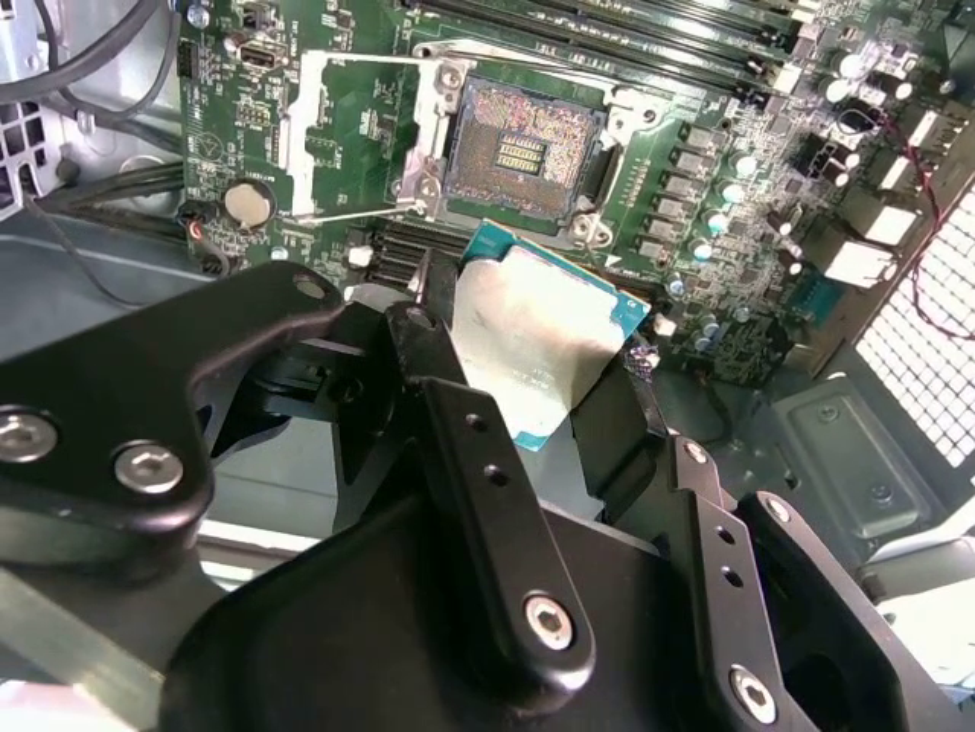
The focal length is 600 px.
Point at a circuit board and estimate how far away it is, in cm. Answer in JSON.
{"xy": [668, 144], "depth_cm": 25.4}
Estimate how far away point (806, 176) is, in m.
0.258
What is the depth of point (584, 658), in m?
0.061
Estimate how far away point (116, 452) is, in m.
0.061
